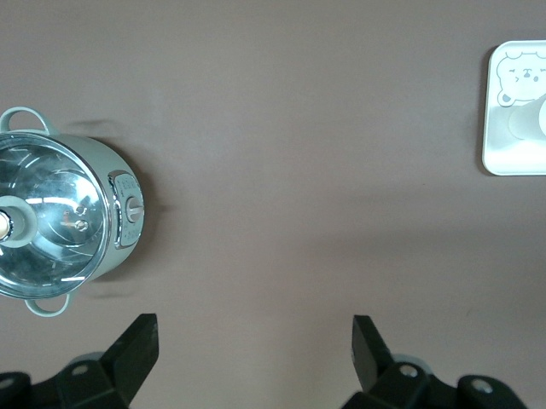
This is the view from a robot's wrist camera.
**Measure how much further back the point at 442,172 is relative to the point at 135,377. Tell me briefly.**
Around 0.452 meters deeper.

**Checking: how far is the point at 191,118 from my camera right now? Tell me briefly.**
Maybe 0.576 meters.

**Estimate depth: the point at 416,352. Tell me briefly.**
0.624 meters or so.

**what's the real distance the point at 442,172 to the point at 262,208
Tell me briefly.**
approx 0.325 meters

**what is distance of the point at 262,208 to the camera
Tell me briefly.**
Maybe 0.594 meters.

